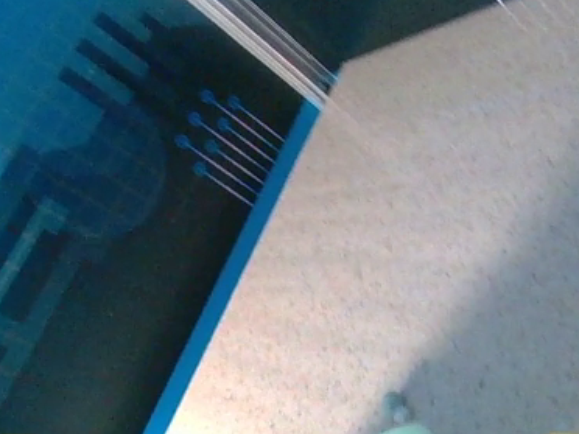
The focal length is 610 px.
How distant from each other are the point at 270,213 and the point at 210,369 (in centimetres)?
22.7

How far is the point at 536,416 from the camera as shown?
1.233 feet

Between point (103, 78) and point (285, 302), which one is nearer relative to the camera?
point (285, 302)

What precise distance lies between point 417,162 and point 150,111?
0.360 m

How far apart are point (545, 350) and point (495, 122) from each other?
0.237 meters

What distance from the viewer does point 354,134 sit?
29.22 inches

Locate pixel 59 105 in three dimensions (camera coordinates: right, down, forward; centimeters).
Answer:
(-27.2, -13.2, 72.0)

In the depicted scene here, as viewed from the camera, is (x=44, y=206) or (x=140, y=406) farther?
(x=140, y=406)

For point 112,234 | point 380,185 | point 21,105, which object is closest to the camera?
point 380,185

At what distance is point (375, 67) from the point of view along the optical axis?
2.601 feet

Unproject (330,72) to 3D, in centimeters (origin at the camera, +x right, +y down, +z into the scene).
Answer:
(6.0, -21.1, 90.2)

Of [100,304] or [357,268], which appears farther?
[100,304]

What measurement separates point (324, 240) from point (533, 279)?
0.270 meters

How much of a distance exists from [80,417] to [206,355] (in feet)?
0.557

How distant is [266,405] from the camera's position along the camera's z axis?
58.5 centimetres

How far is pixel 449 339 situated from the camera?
0.462 metres

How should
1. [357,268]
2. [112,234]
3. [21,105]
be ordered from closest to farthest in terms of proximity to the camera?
[357,268]
[21,105]
[112,234]

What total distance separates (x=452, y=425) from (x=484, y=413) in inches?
1.04

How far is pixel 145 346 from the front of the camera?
2.514 feet

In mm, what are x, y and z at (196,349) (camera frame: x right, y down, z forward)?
(-118, 169, 771)

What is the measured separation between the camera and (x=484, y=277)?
1.537 feet

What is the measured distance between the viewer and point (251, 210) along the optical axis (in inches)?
33.93

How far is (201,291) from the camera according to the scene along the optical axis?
2.668 feet
